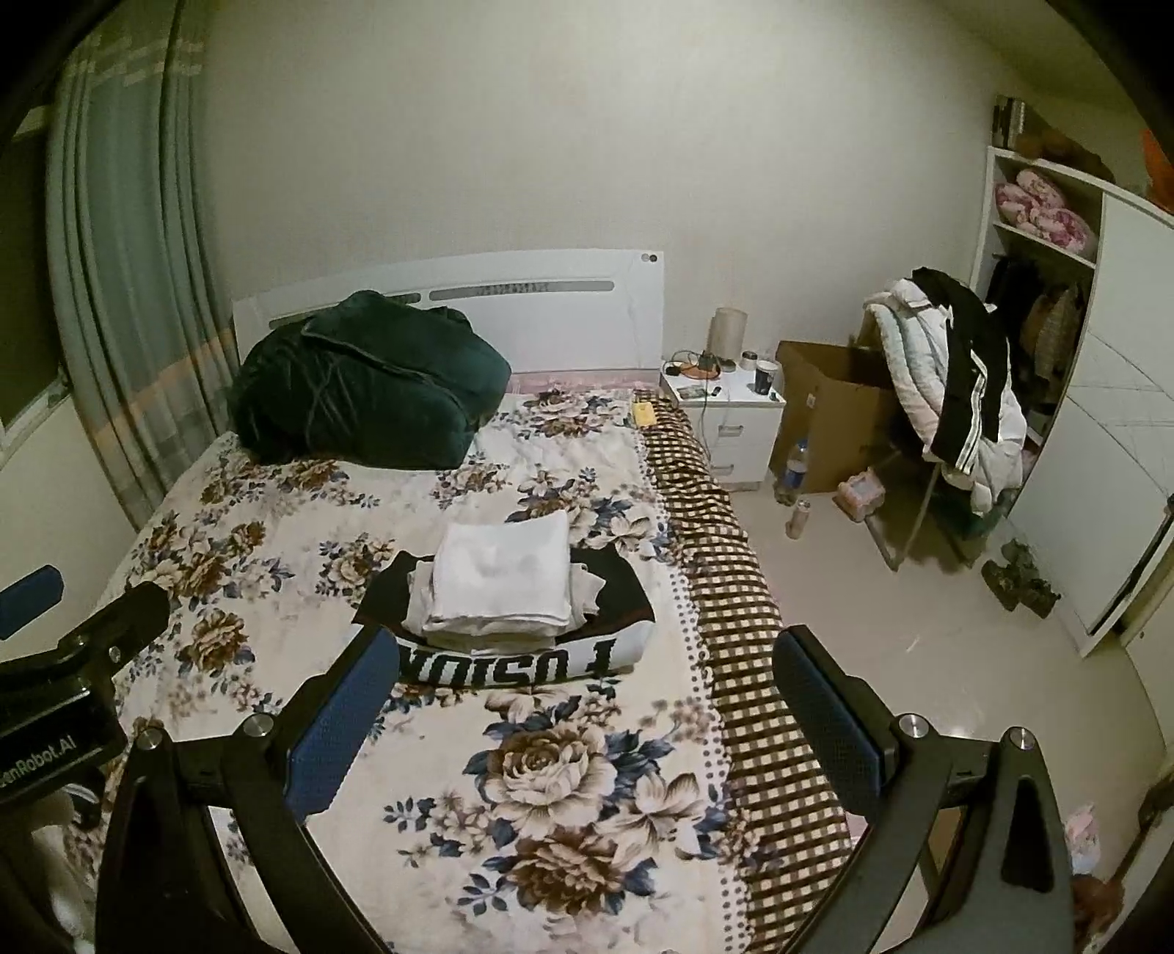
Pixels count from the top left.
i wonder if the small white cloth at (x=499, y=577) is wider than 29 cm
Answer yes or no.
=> no
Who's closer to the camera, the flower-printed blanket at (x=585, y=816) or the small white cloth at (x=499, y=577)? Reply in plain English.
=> The flower-printed blanket, it seems.
